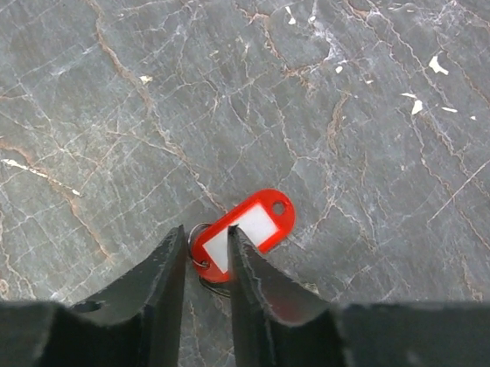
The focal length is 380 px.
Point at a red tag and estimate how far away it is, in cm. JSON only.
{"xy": [264, 215], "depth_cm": 14.7}
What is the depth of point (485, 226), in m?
0.177
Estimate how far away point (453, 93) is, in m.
0.183
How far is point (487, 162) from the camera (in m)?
0.181
